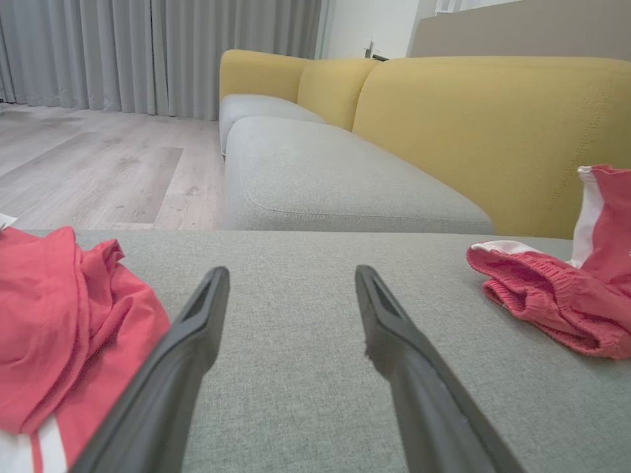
Question: I want to know how far the yellow backrest at pixel (x=513, y=131) is from the camera.
Answer: 76.6 centimeters

Question: I want to know how far the surface at (x=283, y=207) is from the camera.
Answer: 58.1 centimeters

Question: I want to know how far the surface at (x=118, y=354) is from the camera.
Answer: 15.9 centimeters

Question: I want to know how far the surface at (x=115, y=79) is from the camera.
Answer: 292.2 centimeters

Question: I want to know how far the surface at (x=557, y=445) is from the camera.
Answer: 18.4 centimeters

Question: I want to know how far the surface at (x=546, y=417) is from the camera.
Answer: 19.9 centimeters

Question: Find the depth of the surface at (x=221, y=101).
Answer: 252.7 centimeters

Question: What's the depth to the surface at (x=305, y=46)?
Answer: 328.9 centimeters

